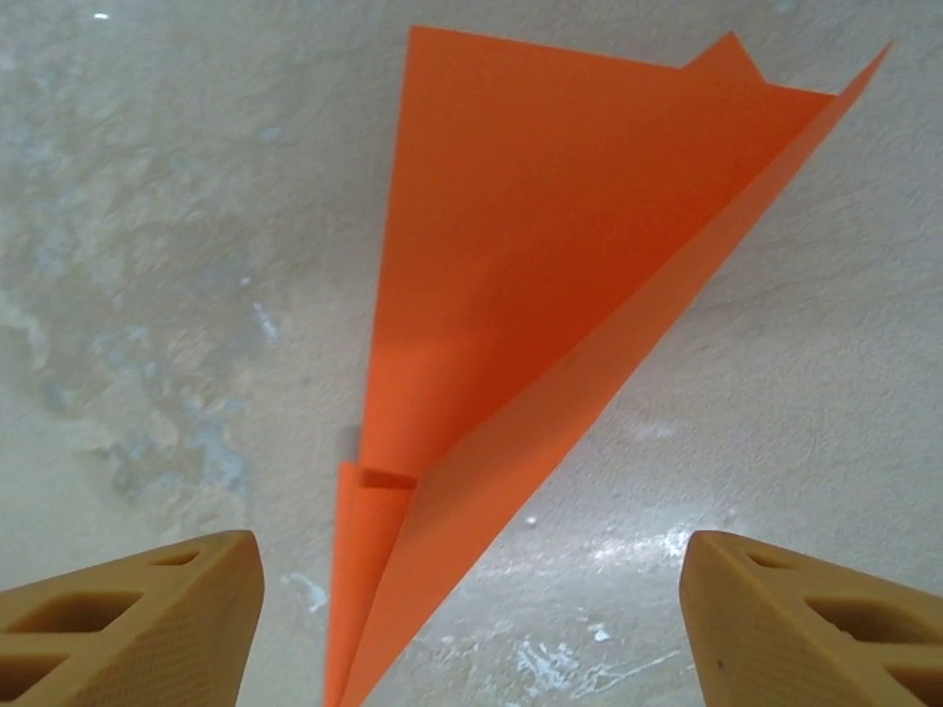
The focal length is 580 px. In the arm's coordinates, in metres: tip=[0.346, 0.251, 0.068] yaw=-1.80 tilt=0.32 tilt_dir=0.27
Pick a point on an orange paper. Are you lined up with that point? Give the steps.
Orange paper: at (575, 190)
Where the gripper would land: (506, 449)
Gap right in the image ≈ 0.015 m
Gap up in the image ≈ 0.062 m
Image right, in the arm's axes = (cos(yaw), sin(yaw)) = (cos(-1.80), sin(-1.80)) = (-0.227, -0.974)
Image up, in the arm's axes = (-sin(yaw), cos(yaw)) = (0.974, -0.227)
Move = gap right · image right + gap up · image up = 0.015 · (-0.227, -0.974) + 0.062 · (0.974, -0.227) = (0.057, -0.029) m
Goal = tip + move = (0.346, 0.251) + (0.057, -0.029) = (0.403, 0.222) m
Distance to move = √(0.057² + (-0.029)²) = 0.064 m
Lined up (within 0.02 m)? 0.064 ≥ 0.02, so no
